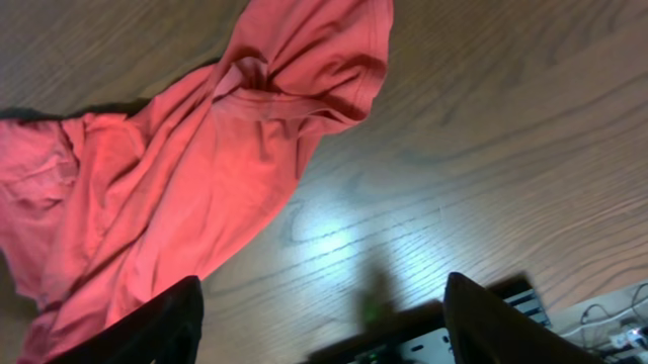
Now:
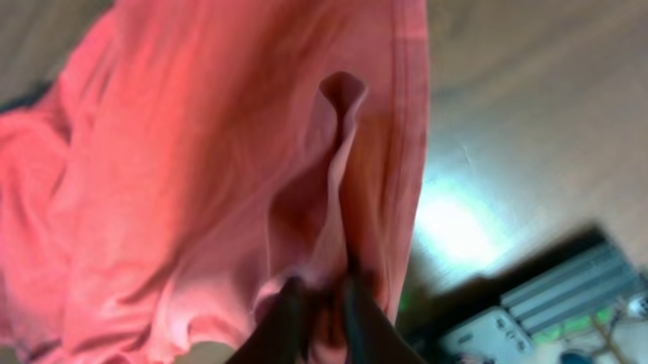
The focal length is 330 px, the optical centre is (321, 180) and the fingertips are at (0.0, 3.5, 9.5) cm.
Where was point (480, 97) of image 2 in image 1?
[453, 168]
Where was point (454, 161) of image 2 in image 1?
[429, 209]
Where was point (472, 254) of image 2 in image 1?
[433, 282]
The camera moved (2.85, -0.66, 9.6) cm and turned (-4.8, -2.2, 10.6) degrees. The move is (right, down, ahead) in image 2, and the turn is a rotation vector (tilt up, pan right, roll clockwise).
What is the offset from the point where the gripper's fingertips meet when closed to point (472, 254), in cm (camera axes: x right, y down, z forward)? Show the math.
In image 1: (433, 282)
Lens distortion: small
With the camera's turn undone = (433, 282) rotated by (4.8, 2.2, -10.6) degrees = (459, 231)
Parallax in y = 231 − 254 = -23 px
Pixels from centre = 231 − 180 = 51 px
Depth = (focal length × move down − pixels from centre × move ahead) ÷ parallax = (330 × (-0.66) − 51 × 9.6) ÷ (-23) = (-217.8 − 489.6) ÷ (-23) = -707.4 ÷ (-23) = 30.8 cm
Right of the camera = (x − centre x) × depth ÷ focal length = (472 − 321) × 30.8 ÷ 330 = 14.1 cm
Down from the camera = (y − centre y) × depth ÷ focal length = (254 − 180) × 30.8 ÷ 330 = 6.9 cm
From the fingertips = (right, down, depth) − fingertips = (14.1, 6.9, 30.8) − (0.0, 3.5, 9.5) = (14.1, 3.4, 21.3) cm
Between the fingers? no
